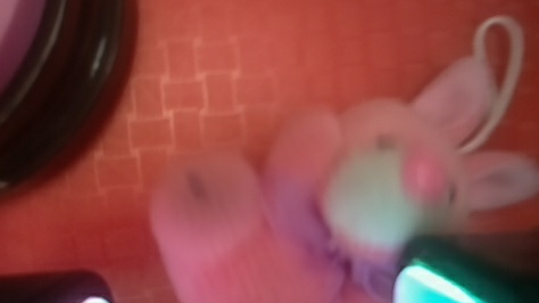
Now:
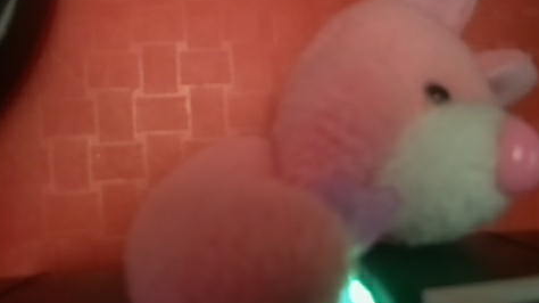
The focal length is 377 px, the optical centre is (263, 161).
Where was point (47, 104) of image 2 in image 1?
[138, 122]
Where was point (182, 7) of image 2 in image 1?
[236, 43]
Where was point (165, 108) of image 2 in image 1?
[226, 123]
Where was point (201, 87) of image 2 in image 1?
[253, 105]
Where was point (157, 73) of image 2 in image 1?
[219, 96]
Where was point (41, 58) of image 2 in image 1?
[132, 87]
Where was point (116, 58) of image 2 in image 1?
[188, 85]
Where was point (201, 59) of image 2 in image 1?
[252, 84]
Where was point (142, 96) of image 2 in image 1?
[209, 114]
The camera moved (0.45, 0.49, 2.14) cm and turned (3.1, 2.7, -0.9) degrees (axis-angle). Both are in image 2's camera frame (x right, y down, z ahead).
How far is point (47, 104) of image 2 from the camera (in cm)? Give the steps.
Same point in image 1: (138, 122)
Lens distortion: too large to triangulate
Estimated depth ≈ 6.3 cm
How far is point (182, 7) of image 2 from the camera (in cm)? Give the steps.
Same point in image 1: (236, 43)
Lens distortion: small
Without the rotation = (236, 43) rotated by (-3.1, -2.7, 0.9) degrees = (220, 64)
Parallax in y = 64 - 7 = 57 px
Pixels from centre = 64 - 161 = -97 px
Depth = (focal length * move down - pixels from centre * move ahead) / parallax = (377 * 0.49 - (-97) * 2.14) / 57 = (184.73 - (-207.58)) / 57 = 392.31 / 57 = 6.9 cm
